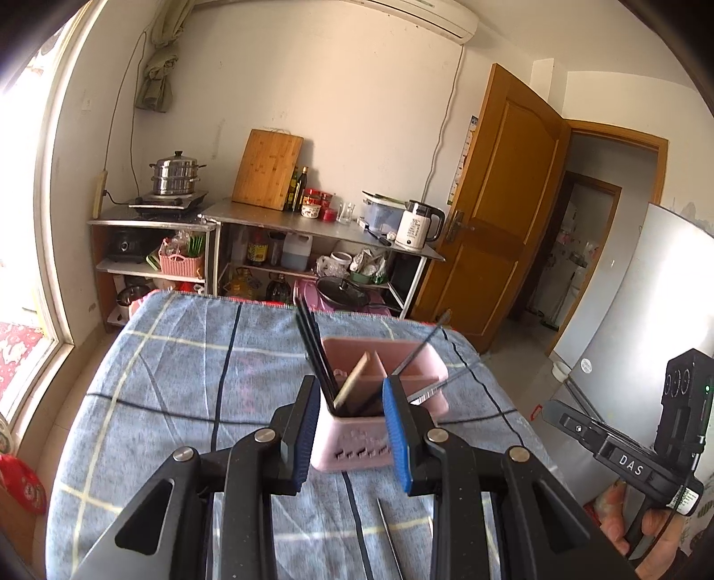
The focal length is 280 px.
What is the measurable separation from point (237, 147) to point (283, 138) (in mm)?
275

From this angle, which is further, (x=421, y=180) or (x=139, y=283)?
(x=421, y=180)

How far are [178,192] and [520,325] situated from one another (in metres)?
3.567

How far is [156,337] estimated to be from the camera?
39.5 centimetres

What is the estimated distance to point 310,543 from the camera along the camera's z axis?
210 mm

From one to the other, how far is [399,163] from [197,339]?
1.538 metres

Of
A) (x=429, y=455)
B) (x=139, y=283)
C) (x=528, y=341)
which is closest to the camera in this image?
(x=429, y=455)

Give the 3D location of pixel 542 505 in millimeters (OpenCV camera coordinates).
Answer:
(47, 48, 43)

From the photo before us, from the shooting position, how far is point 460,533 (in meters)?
0.039

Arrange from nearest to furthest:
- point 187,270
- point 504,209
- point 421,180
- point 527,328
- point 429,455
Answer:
1. point 429,455
2. point 187,270
3. point 504,209
4. point 421,180
5. point 527,328

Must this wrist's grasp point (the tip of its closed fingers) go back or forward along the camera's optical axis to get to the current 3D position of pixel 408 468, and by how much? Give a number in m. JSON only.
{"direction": "back", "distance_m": 0.067}

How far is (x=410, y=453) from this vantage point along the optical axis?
0.067m

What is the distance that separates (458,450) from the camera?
0.214 feet

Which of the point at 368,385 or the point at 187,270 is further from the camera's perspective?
the point at 187,270

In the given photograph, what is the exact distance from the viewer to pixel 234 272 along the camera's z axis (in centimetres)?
146.0

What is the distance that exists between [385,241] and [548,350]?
2429 mm

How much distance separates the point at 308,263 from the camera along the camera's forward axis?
162.0 cm

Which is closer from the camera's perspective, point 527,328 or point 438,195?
point 438,195

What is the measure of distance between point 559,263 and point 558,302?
66.3 centimetres

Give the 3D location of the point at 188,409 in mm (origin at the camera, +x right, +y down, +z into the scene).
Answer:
(-223, 132, 306)

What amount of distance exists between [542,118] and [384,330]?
173.4cm

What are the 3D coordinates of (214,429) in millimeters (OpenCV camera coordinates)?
(-179, 151, 297)

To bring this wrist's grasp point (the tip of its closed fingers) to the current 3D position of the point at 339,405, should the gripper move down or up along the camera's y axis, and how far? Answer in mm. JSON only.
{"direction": "down", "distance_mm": 57}

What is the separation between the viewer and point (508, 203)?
1.367 meters

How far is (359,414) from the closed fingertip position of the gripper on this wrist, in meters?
0.189

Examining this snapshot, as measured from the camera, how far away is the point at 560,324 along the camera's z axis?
320.4 cm

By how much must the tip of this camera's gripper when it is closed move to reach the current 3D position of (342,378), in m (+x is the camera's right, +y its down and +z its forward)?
(-0.012, 0.036, 0.158)
